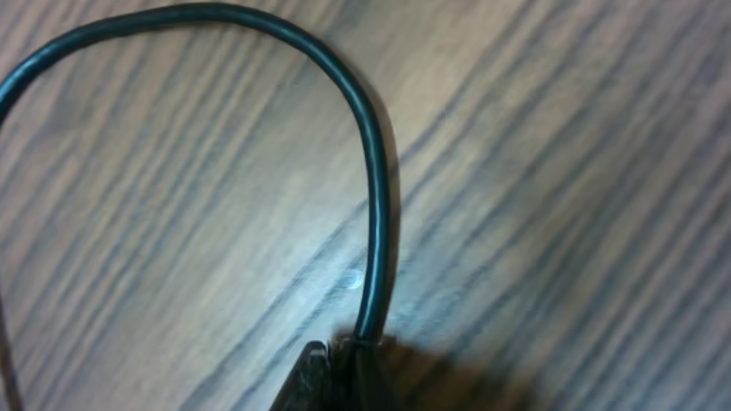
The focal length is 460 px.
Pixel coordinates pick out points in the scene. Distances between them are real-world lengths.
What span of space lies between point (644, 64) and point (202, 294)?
11.1 centimetres

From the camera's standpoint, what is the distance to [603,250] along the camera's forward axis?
0.093 metres

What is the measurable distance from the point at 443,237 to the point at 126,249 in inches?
3.22

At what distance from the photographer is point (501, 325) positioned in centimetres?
9.6

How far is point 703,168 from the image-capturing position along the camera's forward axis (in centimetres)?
9.1

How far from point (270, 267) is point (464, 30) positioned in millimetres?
71

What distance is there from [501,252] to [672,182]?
0.117ft

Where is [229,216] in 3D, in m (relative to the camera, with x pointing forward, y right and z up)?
(0.113, -0.034, -0.003)

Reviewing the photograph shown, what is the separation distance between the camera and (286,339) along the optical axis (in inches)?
4.17

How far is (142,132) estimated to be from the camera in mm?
121

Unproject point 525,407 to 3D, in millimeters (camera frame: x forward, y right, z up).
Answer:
(93, 32, -41)

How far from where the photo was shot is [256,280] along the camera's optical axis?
0.109m

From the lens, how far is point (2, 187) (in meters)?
0.130

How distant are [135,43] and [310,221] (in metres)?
0.073

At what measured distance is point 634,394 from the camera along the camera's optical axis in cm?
8.9

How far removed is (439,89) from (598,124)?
3.4cm

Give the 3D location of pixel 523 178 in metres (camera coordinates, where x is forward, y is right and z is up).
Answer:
(0.098, 0.034, 0.006)

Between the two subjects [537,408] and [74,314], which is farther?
[74,314]

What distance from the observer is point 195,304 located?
11.2 cm

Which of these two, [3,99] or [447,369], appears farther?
[3,99]

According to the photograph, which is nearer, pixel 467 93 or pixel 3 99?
pixel 467 93
